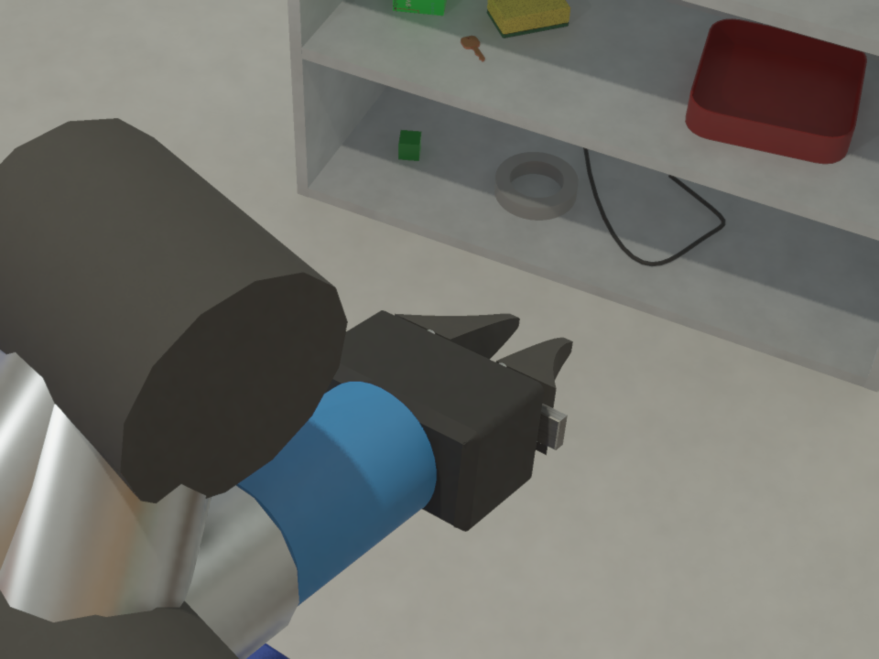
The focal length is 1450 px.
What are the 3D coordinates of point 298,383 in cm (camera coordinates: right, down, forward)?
(-4.0, 1.5, 41.3)

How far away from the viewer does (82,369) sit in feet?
1.226

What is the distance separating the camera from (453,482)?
20.27 inches

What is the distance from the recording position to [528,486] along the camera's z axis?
1704 millimetres

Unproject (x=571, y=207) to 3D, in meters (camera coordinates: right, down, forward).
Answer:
(0.183, -0.169, 2.005)

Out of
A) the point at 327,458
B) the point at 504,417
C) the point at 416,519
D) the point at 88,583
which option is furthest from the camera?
the point at 416,519

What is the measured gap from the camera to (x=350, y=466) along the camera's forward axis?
1.586ft

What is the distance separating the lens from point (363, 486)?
0.484m

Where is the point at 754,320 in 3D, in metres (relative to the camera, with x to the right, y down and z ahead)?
(0.407, -0.011, 1.873)

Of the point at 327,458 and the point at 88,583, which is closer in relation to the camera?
the point at 88,583

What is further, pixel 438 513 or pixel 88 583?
pixel 438 513

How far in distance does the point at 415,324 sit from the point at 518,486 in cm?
7.8

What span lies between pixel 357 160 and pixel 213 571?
1.654 m

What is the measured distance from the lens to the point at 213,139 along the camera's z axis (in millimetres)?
2103

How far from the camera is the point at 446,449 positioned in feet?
1.675

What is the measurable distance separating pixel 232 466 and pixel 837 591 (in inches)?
52.51

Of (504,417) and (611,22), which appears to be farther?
(611,22)

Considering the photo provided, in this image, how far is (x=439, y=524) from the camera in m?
1.663

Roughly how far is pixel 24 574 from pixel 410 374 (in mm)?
178

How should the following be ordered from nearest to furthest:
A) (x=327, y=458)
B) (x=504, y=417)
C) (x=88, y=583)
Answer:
(x=88, y=583)
(x=327, y=458)
(x=504, y=417)

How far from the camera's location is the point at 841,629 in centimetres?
158.9

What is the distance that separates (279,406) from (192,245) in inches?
2.33

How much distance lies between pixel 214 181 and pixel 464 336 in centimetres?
151.7
